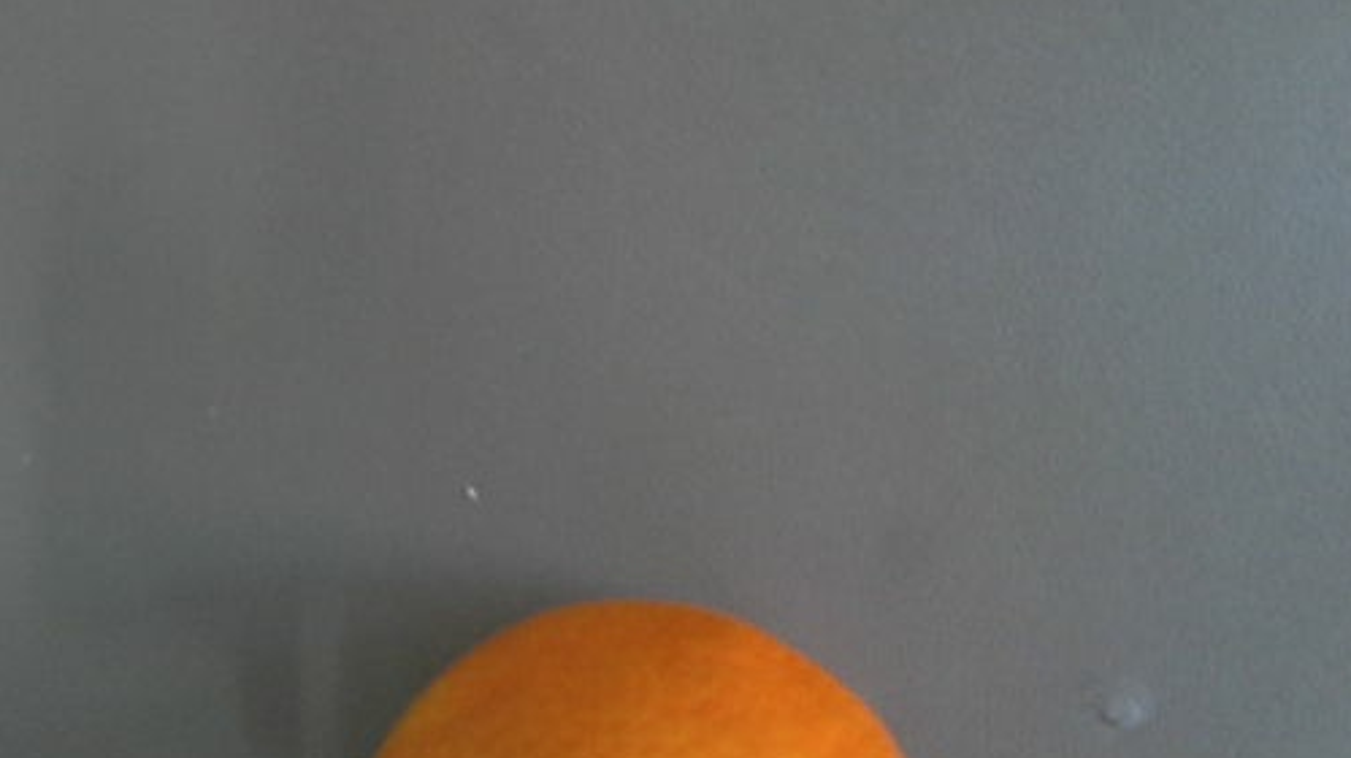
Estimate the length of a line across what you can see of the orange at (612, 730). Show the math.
Actual size ~ 5.8 cm
Opposite edges: (393, 730), (886, 730)
Apparent size = 886 - 393 = 493 px
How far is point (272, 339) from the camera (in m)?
0.182
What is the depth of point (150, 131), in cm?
18.3
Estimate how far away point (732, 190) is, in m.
0.175
